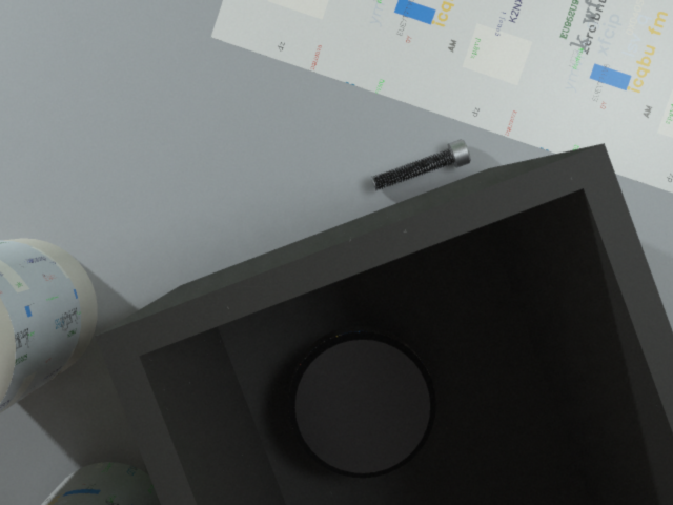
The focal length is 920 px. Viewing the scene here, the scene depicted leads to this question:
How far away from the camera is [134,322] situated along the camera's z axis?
13.28 inches

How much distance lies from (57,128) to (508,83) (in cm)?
27.4

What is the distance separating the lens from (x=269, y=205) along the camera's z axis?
0.556 m

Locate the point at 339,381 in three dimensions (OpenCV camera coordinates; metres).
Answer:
(0.001, 0.073, 0.524)

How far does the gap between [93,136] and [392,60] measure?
0.187 metres

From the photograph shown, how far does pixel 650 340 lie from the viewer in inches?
13.49

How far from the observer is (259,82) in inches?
21.74

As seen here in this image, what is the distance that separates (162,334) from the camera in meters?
0.338

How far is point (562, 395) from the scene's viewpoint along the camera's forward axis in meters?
0.528

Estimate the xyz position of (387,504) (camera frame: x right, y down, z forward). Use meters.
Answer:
(0.031, 0.154, 0.564)

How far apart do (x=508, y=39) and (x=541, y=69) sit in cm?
2.7

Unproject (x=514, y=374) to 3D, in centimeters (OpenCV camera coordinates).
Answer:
(10.8, 7.4, 56.2)

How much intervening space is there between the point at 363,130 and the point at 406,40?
0.060 metres

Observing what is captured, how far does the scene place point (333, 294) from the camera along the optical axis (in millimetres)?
557

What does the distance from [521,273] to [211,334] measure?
0.177 metres

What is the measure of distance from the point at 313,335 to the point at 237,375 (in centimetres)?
5.3

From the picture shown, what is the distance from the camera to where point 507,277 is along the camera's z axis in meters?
0.559

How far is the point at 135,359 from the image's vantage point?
33.8 cm
